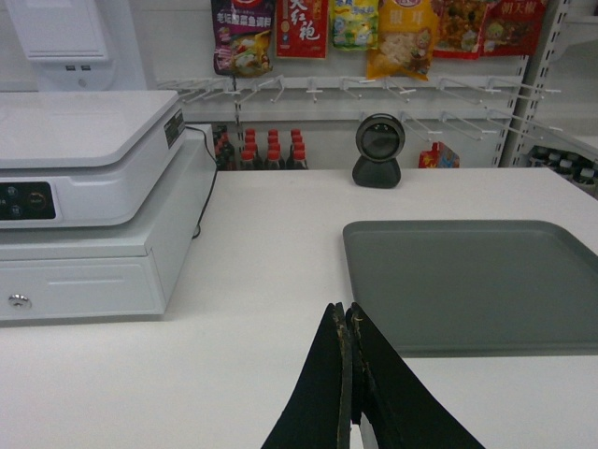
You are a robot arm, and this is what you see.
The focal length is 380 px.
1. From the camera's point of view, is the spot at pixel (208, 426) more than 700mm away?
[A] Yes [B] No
B
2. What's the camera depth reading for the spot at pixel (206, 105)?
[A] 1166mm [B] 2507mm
A
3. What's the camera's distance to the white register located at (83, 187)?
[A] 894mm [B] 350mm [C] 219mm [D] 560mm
B
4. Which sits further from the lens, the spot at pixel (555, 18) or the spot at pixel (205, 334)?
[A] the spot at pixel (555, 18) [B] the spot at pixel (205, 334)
A
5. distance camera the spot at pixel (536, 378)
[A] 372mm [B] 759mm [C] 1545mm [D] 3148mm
A
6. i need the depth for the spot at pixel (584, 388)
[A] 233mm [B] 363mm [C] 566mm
B
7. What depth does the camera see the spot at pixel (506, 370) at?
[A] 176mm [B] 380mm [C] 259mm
B
